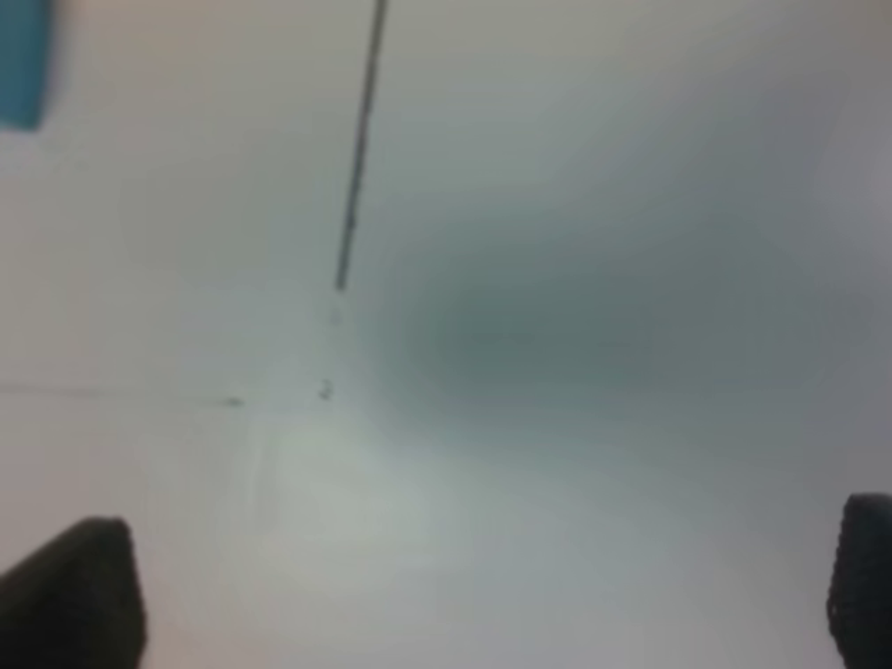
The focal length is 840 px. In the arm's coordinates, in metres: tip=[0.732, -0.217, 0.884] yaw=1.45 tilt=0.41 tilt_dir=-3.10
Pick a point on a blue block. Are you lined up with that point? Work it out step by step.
Blue block: pixel (25, 105)
Where the gripper would land: (490, 445)
Gap right in the image ≈ -0.137 m
Gap up in the image ≈ 0.103 m
Image right, in the arm's axes = (cos(yaw), sin(yaw)) = (cos(1.45), sin(1.45)) = (0.121, 0.993)
Image up, in the arm's axes = (-sin(yaw), cos(yaw)) = (-0.993, 0.121)
Move = gap right · image right + gap up · image up = -0.137 · (0.121, 0.993) + 0.103 · (-0.993, 0.121) = (-0.119, -0.124) m
New position = tip + move = (0.732, -0.217) + (-0.119, -0.124) = (0.613, -0.341) m
Distance to move = √((-0.119)² + (-0.124)²) = 0.172 m
Lined up (within 0.02 m)? 0.172 ≥ 0.02, so no
